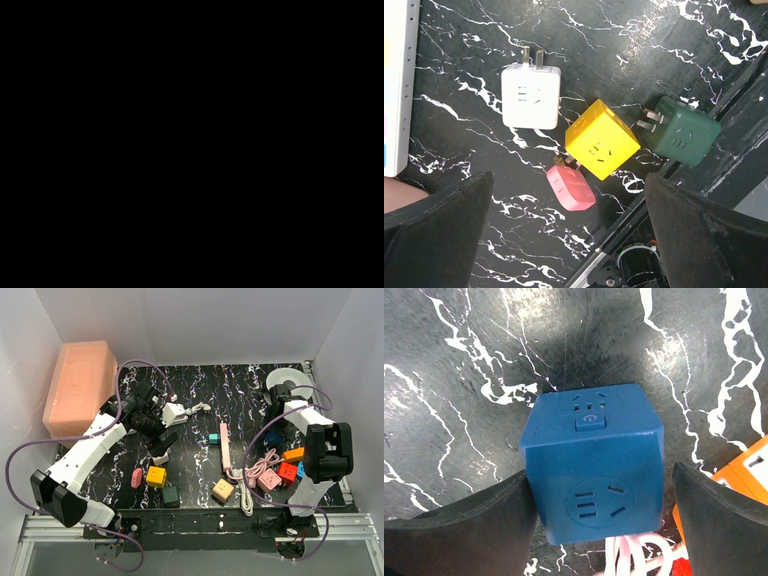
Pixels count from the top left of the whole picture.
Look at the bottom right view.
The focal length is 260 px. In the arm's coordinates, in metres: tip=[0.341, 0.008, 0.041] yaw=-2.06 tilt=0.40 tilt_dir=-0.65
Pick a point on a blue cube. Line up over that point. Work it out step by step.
Blue cube: pixel (594, 468)
Going straight down, the gripper lands at: (608, 467)
Error right in the picture ~ -0.009 m
Error up in the picture ~ 0.023 m
Picture right, in the arm's axes = (cos(yaw), sin(yaw)) = (cos(-2.06), sin(-2.06)) = (-0.470, -0.883)
Picture up, in the arm's axes = (-sin(yaw), cos(yaw)) = (0.883, -0.470)
Move = error right * picture right + error up * picture up = -0.009 * (-0.470, -0.883) + 0.023 * (0.883, -0.470) = (0.025, -0.003) m
Target = tip + move = (0.341, 0.008) + (0.025, -0.003) = (0.366, 0.005) m
Length of the move = sqrt(0.025**2 + (-0.003)**2) = 0.025 m
Lined up before the move (within 0.02 m)? 0.025 >= 0.02, so no
